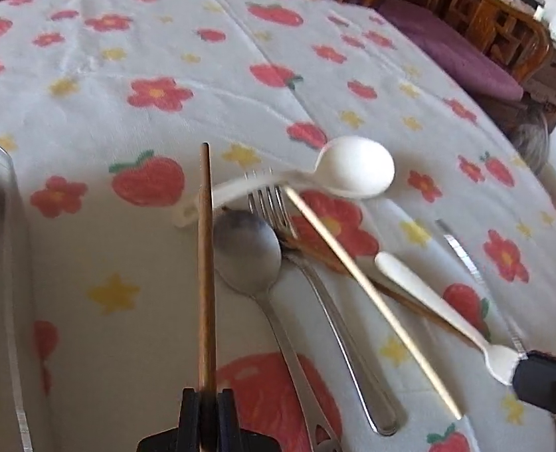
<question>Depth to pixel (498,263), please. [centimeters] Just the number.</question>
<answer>32.1</answer>
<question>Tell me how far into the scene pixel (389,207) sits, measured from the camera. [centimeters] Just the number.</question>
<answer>31.5</answer>
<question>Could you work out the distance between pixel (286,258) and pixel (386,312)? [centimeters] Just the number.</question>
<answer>7.0</answer>
